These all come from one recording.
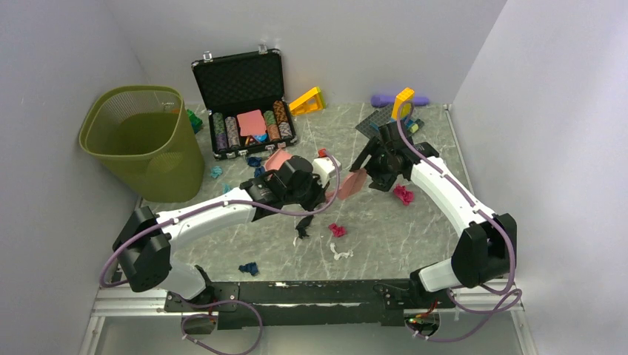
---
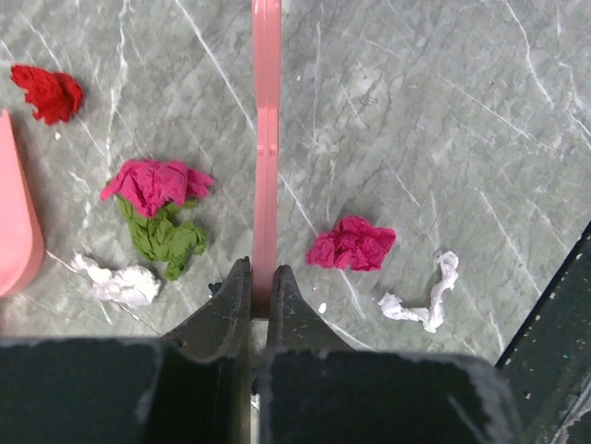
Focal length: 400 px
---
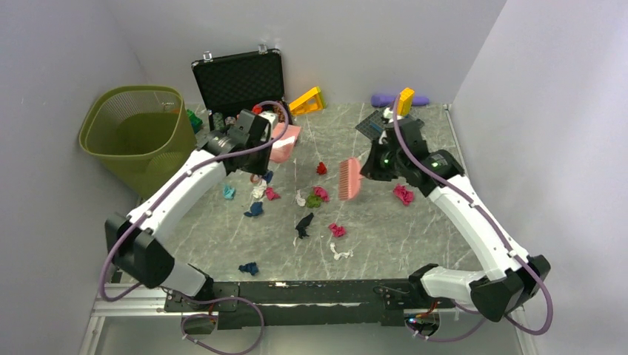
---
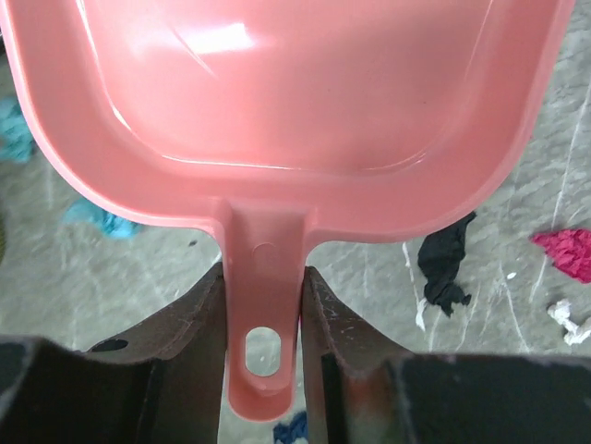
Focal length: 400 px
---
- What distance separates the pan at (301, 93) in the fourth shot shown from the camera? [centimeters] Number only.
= 13.0
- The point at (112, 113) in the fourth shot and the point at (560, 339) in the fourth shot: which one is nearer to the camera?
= point at (112, 113) in the fourth shot
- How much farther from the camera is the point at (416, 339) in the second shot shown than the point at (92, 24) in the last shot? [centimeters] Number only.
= 17.7
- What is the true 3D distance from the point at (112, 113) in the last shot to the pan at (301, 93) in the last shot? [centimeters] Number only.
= 6.4
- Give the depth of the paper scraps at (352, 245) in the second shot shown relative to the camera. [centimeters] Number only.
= 27.6
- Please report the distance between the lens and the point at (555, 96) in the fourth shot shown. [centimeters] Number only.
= 31.6
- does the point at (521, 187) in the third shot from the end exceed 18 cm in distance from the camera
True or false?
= true
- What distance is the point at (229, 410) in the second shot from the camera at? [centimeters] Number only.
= 5.6
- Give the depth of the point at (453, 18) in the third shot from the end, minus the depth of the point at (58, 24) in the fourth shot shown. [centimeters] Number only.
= 20.1
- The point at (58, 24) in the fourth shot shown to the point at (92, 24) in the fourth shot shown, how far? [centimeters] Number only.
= 1.0
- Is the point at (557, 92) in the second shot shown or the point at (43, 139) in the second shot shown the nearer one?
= point at (43, 139) in the second shot shown
